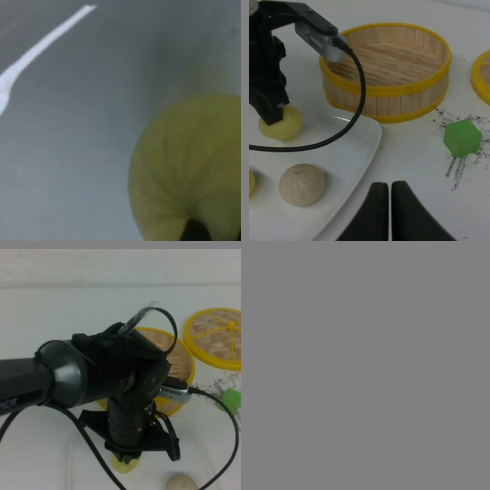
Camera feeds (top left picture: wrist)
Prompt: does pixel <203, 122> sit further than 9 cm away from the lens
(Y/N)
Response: Y

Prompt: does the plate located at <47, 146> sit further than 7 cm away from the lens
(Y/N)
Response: Y

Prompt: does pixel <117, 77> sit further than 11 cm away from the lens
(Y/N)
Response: Y

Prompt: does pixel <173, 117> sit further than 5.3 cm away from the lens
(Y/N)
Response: Y

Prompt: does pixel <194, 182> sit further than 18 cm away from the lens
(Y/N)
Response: N

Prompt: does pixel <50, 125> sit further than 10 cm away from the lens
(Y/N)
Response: Y

